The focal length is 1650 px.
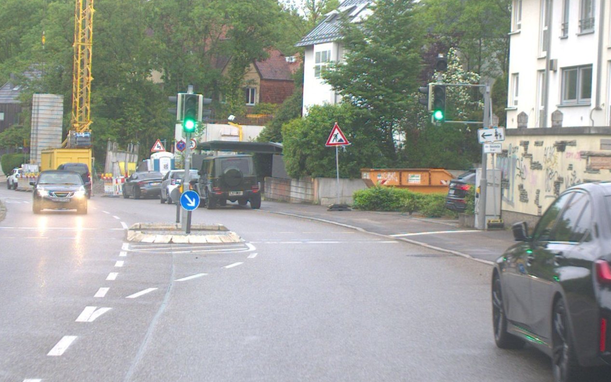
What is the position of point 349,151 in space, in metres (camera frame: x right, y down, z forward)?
(1.69, -1.51, 63.88)

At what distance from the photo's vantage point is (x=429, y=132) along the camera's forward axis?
214 ft

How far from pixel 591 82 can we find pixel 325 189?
47.0 ft

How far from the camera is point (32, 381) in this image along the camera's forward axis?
1176 cm

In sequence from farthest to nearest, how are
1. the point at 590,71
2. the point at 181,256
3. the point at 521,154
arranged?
1. the point at 590,71
2. the point at 521,154
3. the point at 181,256

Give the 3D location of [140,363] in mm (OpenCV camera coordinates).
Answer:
(-1278, 1331, 12754)

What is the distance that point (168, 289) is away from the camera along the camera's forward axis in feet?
66.3

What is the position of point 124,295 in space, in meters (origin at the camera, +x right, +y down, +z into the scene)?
(-2.10, 1.21, 19.20)

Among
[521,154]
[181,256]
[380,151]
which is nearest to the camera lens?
[181,256]

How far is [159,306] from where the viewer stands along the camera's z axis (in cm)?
1784

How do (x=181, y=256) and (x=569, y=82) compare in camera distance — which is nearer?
(x=181, y=256)

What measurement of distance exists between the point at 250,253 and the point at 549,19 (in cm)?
3290

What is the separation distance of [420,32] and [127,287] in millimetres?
45458

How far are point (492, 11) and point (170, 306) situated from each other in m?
54.7

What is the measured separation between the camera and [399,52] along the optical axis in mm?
63999

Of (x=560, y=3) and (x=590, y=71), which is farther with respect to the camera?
(x=560, y=3)

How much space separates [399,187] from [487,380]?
44.3 m

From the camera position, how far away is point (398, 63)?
2528 inches

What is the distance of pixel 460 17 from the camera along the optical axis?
240 ft

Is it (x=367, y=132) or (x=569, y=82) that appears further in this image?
(x=367, y=132)

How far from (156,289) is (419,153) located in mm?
46921

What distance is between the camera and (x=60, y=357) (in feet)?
42.8

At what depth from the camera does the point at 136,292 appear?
65.3 feet
